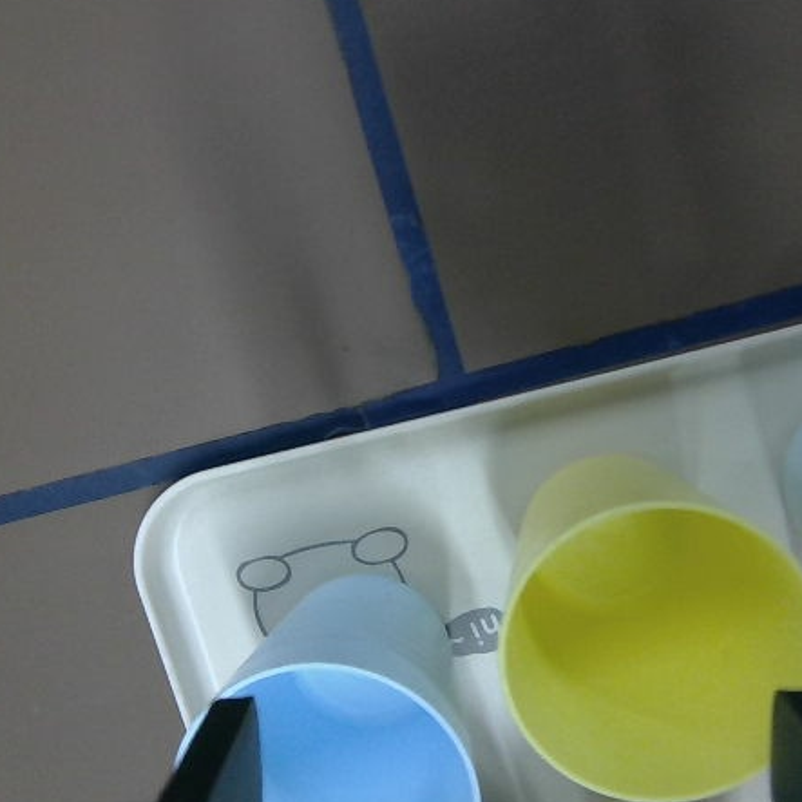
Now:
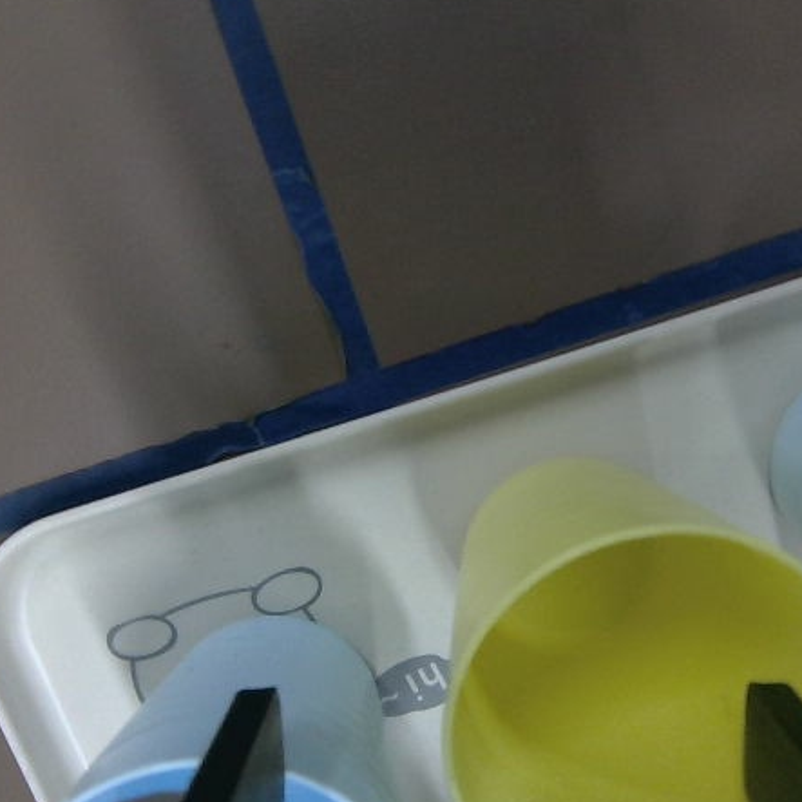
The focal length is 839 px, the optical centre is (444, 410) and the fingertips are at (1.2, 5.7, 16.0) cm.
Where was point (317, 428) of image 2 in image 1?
[411, 417]
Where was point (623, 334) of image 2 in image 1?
[663, 358]
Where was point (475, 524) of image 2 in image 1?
[533, 502]
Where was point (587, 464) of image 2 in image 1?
[626, 460]
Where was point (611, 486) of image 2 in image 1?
[638, 477]
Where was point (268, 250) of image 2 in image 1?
[383, 277]
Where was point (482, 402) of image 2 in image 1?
[543, 406]
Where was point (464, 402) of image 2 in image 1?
[529, 404]
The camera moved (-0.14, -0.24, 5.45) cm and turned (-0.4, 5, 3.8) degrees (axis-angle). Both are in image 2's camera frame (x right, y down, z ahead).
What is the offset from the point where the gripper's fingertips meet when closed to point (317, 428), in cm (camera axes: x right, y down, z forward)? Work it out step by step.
Match in image 1: (411, 417)
Lens distortion: small
Without the rotation = (411, 417) rotated by (0.4, -5, -3.8) degrees = (338, 416)
Parallax in x = 338 − 317 = 21 px
Pixels from centre = 338 − 444 = -106 px
Depth = (focal length × move right − pixels from centre × move ahead) / parallax = (839 × (-0.14) − (-106) × 5.45) / 21 = (-117.46 − (-577.7)) / 21 = 460.24 / 21 = 21.9 cm
Right of the camera = (x − centre x) × depth / focal length = (317 − 444) × 21.9 / 839 = -3.3 cm
Down from the camera = (y − centre y) × depth / focal length = (428 − 410) × 21.9 / 839 = 0.5 cm
Offset = (right, down, depth) − fingertips = (-3.3, 0.5, 21.9) − (1.2, 5.7, 16.0) = (-4.5, -5.2, 5.9) cm
Would closing now pinch that exact spot? no
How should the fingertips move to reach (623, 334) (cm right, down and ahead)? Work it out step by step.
Match in image 1: (663, 358)
Lens distortion: small
Without the rotation = (663, 358) rotated by (0.4, -5, -3.8) degrees = (582, 341)
Parallax in x = 582 − 623 = -41 px
Pixels from centre = 582 − 444 = 138 px
Depth = (focal length × move right − pixels from centre × move ahead) / parallax = (839 × (-0.14) − 138 × 5.45) / (-41) = (-117.46 − 752.1) / (-41) = -869.56 / (-41) = 21.2 cm
Right of the camera = (x − centre x) × depth / focal length = (623 − 444) × 21.2 / 839 = 4.5 cm
Down from the camera = (y − centre y) × depth / focal length = (334 − 410) × 21.2 / 839 = -1.9 cm
Offset = (right, down, depth) − fingertips = (4.5, -1.9, 21.2) − (1.2, 5.7, 16.0) = (3.3, -7.6, 5.2) cm
Would closing now pinch that exact spot? no
